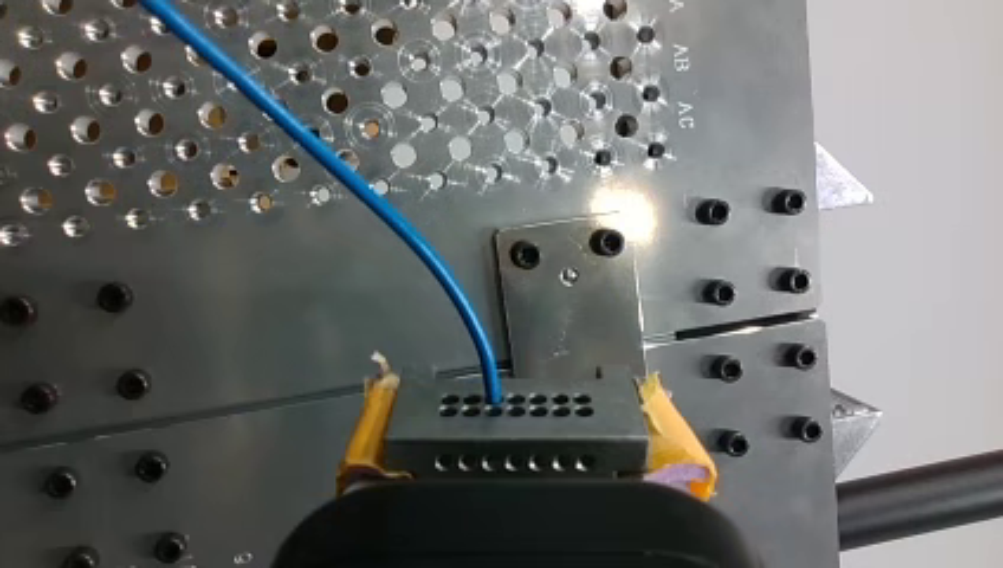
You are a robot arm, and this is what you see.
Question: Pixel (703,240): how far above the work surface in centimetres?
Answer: 0.0 centimetres

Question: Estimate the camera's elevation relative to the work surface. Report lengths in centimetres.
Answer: 25.4 centimetres

